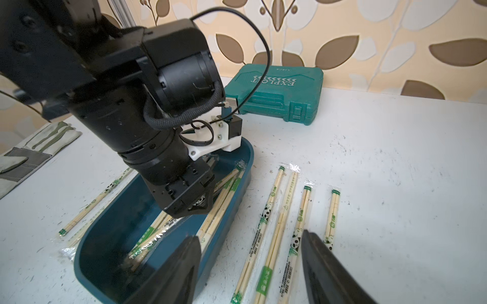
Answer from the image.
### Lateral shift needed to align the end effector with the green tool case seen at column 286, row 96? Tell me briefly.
Should be 9.0 cm right.

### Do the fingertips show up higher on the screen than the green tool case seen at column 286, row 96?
No.

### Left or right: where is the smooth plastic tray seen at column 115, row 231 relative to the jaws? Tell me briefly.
Left.

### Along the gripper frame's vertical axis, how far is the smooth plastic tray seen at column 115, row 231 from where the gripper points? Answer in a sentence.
Move the gripper 12.5 cm down.

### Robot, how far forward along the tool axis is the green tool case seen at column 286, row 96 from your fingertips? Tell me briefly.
Around 35.0 cm forward.

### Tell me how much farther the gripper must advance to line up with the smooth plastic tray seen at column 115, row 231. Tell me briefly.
10.9 cm or so.

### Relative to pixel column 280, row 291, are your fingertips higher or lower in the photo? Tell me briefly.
In the photo, the fingertips appear higher than pixel column 280, row 291.

